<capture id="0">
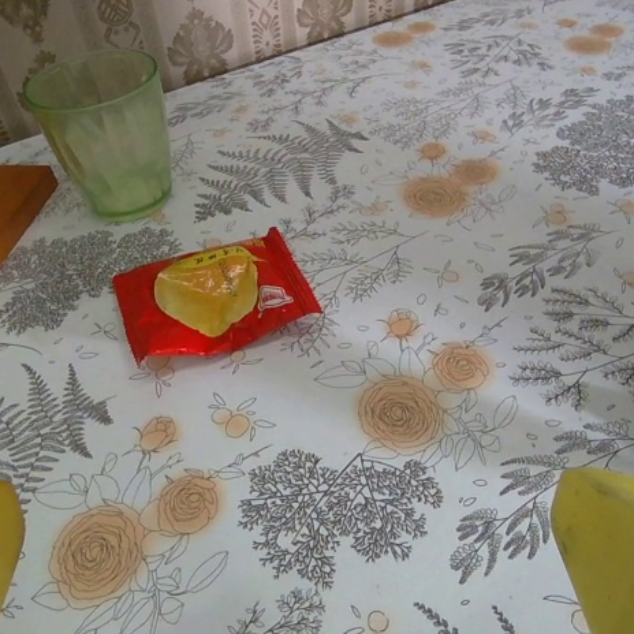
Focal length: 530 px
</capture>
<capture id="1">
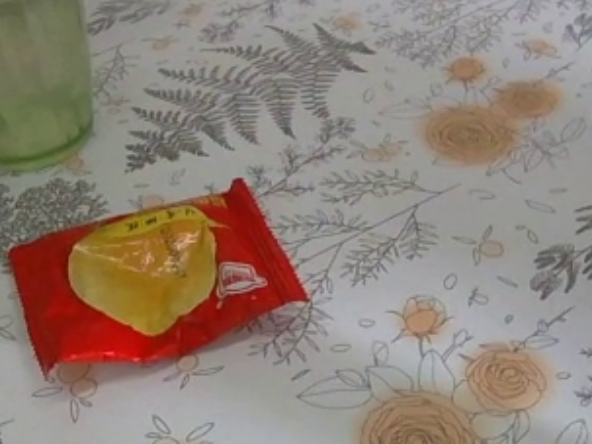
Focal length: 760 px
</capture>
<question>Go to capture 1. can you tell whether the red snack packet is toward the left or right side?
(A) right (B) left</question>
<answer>B</answer>
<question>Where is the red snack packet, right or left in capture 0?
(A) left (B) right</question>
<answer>A</answer>
